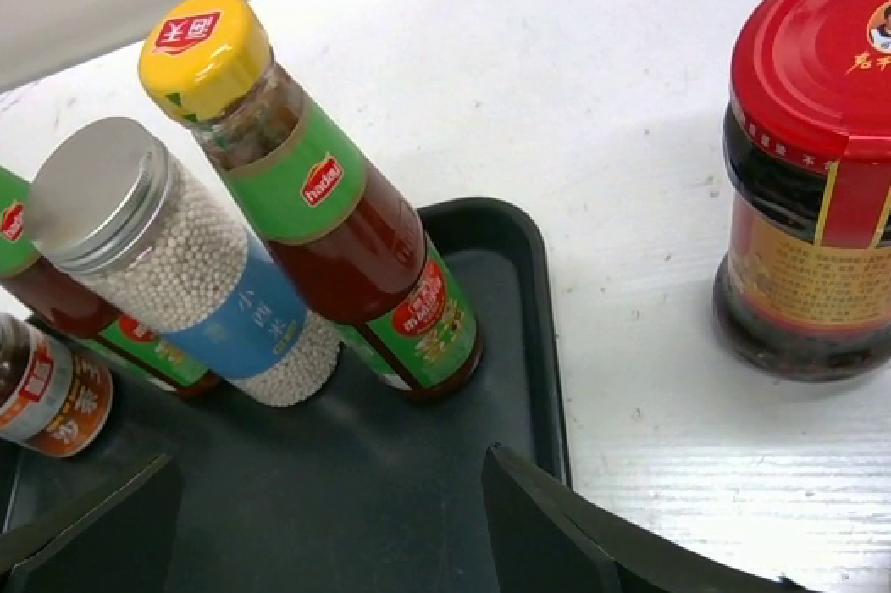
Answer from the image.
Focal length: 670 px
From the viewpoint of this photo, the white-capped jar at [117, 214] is 21.6 cm away.
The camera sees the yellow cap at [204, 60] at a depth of 15.6 cm.
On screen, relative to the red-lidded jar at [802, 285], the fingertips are lower.
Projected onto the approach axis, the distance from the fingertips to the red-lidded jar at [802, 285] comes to 6.3 cm.
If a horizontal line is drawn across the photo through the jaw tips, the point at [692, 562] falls below it.
